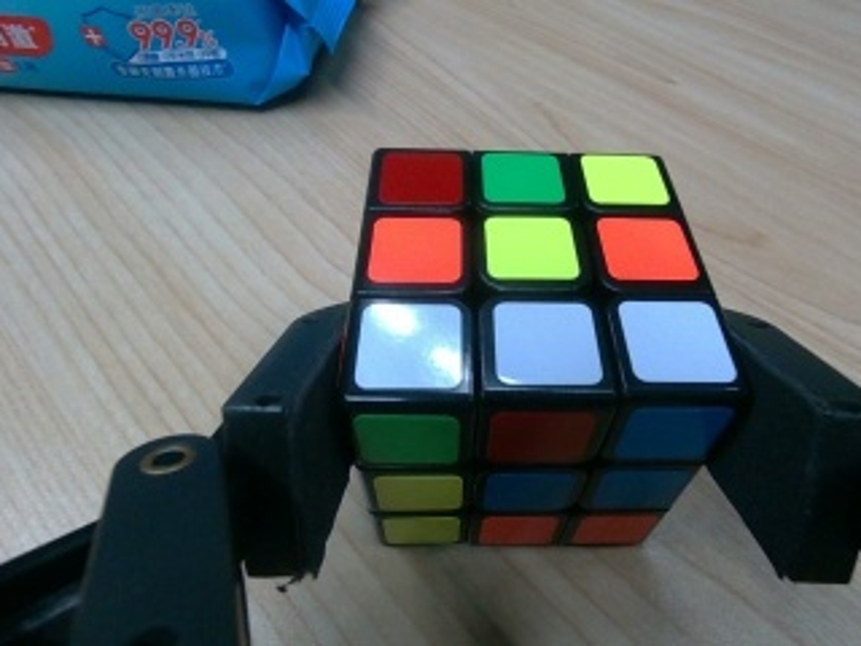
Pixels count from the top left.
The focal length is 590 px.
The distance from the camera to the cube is 7 cm.
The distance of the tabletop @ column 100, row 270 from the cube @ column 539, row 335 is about 14 cm.
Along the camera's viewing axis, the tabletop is 16 cm out.
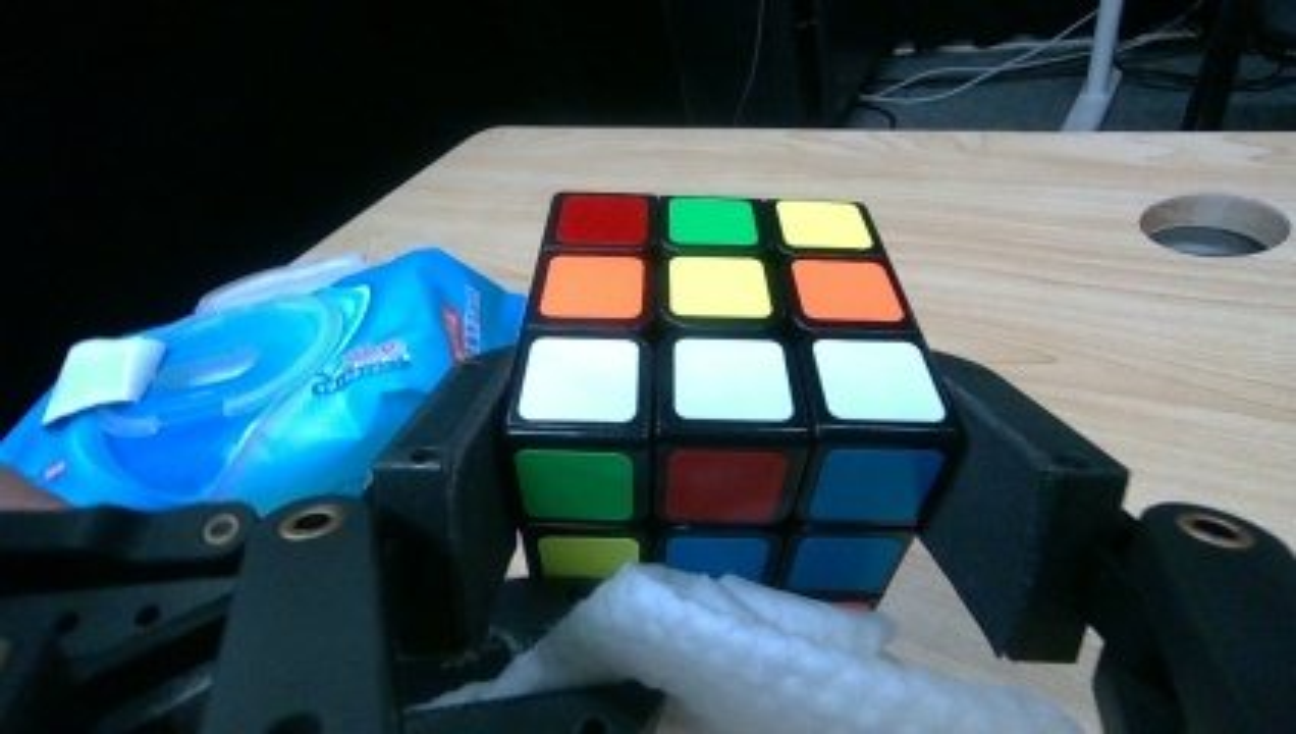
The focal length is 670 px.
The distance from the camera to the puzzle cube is 8 cm.
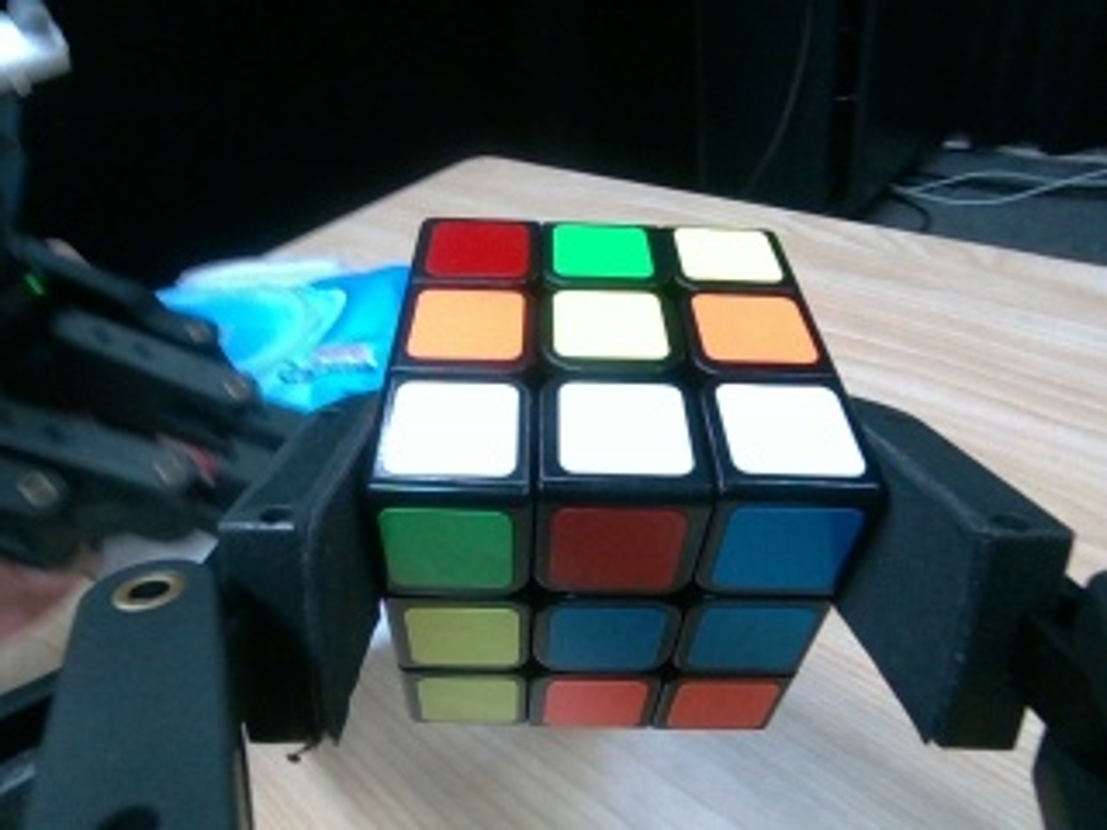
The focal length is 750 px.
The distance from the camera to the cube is 7 cm.
